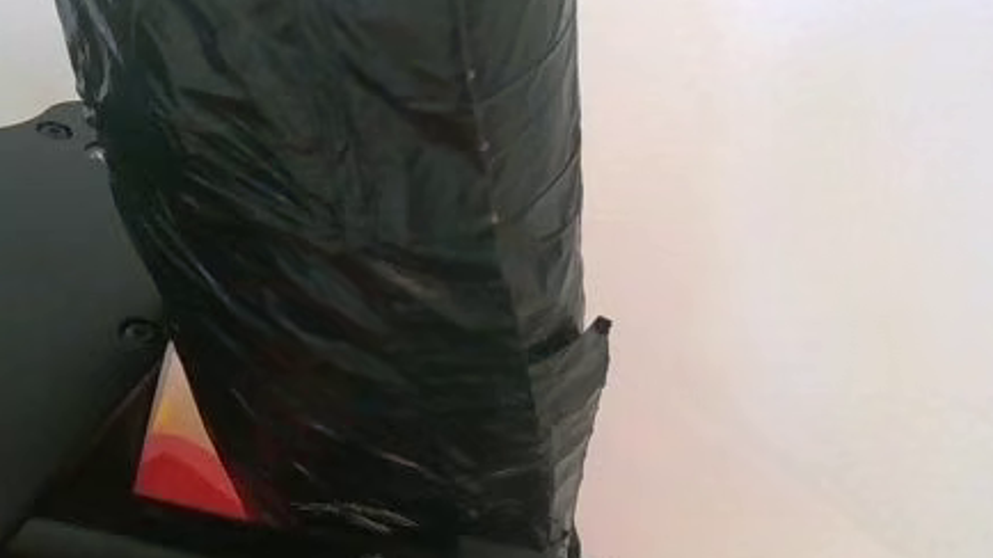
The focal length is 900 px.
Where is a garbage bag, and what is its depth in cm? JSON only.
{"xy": [337, 190], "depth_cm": 7.6}
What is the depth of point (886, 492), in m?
0.232
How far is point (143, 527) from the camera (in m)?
0.088
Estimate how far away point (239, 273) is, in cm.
8.6
